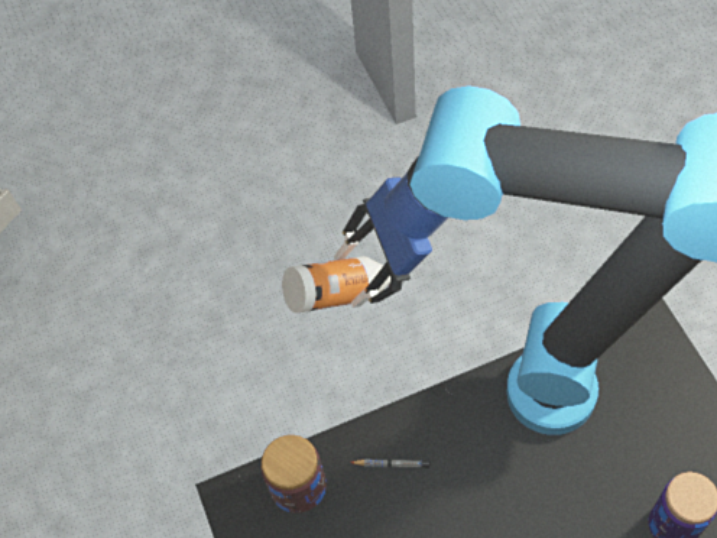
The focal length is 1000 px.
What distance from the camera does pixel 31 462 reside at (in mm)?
2441

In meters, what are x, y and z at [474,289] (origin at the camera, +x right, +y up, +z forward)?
(0.303, -0.055, 2.598)

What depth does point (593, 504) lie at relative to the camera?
141.1 centimetres

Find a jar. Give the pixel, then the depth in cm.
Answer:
(294, 473), 135.1 cm

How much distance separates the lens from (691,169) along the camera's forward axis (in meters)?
0.96

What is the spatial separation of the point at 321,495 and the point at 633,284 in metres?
0.57

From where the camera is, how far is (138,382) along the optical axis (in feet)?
8.30

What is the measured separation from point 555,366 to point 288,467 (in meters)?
0.39

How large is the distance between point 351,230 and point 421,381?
3.884 feet

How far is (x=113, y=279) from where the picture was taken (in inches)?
105.96

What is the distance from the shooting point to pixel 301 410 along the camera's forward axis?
2.46m

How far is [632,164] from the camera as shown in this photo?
39.29 inches

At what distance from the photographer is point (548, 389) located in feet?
4.47

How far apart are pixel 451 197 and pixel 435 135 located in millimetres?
71

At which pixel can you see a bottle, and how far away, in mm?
(327, 284), 1326 mm

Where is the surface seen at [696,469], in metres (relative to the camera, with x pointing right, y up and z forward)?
(0.490, -0.291, 1.425)
